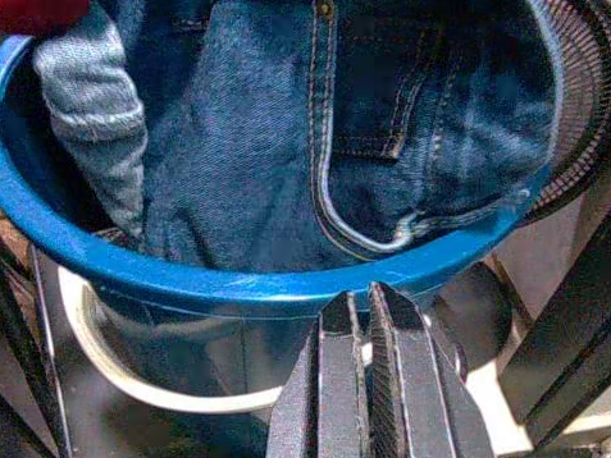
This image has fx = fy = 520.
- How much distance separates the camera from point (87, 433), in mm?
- Around 412 mm.
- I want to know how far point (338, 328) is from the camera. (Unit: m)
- About 0.091 m from the camera.
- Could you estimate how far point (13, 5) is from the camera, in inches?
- Its depth is about 7.5 in.
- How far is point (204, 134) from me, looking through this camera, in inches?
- About 9.4 in.
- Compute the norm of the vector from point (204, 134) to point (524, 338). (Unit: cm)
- That's roughly 70.1 cm.
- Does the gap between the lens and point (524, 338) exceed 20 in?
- Yes.
